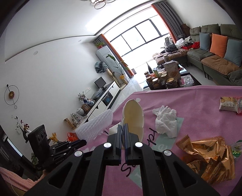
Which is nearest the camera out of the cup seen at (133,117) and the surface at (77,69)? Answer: cup seen at (133,117)
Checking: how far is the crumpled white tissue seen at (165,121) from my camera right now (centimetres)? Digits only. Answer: 20.5
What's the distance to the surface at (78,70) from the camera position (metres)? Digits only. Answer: 2.340
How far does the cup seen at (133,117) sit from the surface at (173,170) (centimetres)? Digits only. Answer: 10.6
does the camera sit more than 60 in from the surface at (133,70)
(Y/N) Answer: Y
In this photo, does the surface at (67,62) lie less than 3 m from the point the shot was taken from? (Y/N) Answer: Y
